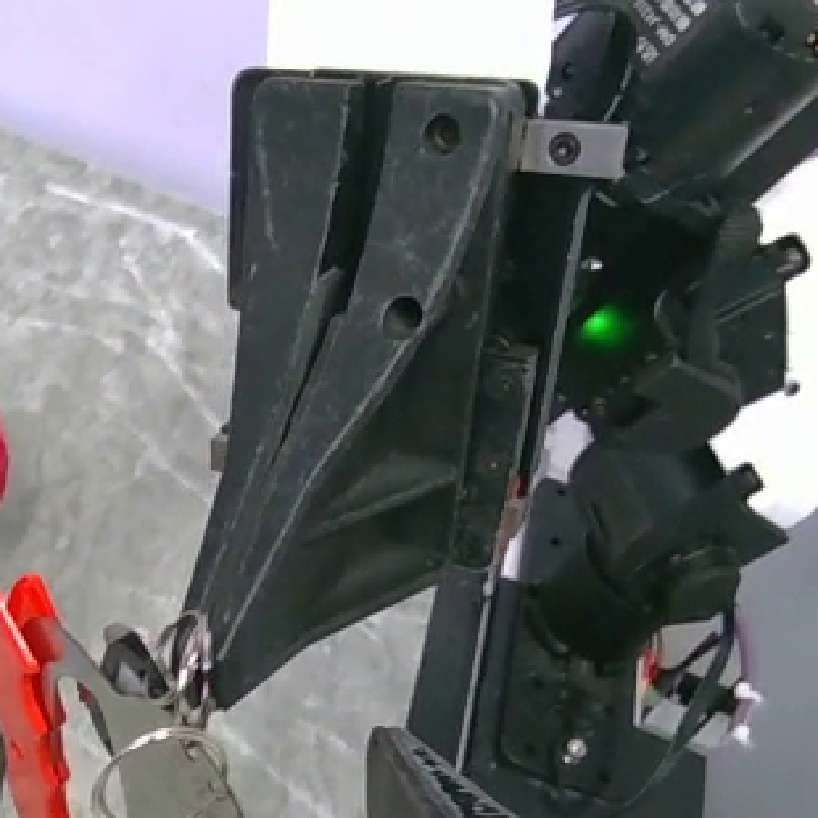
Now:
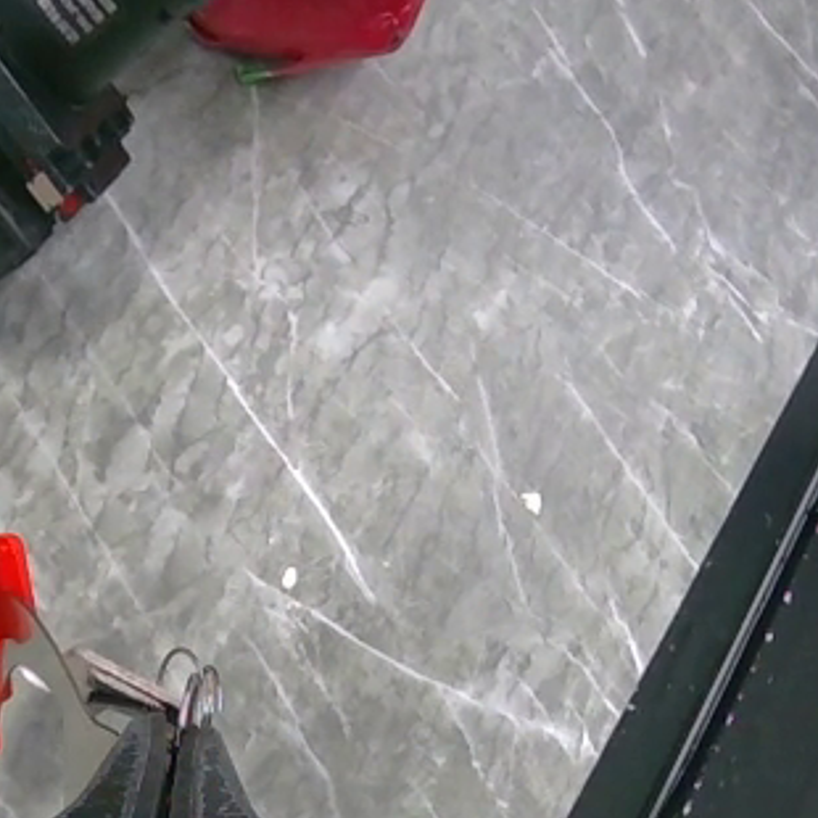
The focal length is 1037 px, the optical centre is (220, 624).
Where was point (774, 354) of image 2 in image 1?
[393, 648]
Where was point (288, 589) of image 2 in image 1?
out of view
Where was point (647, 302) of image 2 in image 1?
hidden
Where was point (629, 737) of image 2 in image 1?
out of view
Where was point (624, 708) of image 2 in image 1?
out of view
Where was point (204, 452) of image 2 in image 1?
out of view
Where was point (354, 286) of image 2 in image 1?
hidden
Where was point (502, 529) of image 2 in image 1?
out of view
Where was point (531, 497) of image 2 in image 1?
out of view
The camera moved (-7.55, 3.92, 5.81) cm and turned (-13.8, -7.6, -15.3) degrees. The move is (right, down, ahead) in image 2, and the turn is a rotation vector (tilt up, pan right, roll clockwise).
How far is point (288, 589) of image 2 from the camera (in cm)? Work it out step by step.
Match in image 1: out of view, so can't triangulate
Depth by eye ≈ 37.6 cm
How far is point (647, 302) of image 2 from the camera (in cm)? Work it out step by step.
Match in image 1: hidden, so can't triangulate
Depth by eye ≈ 44.5 cm
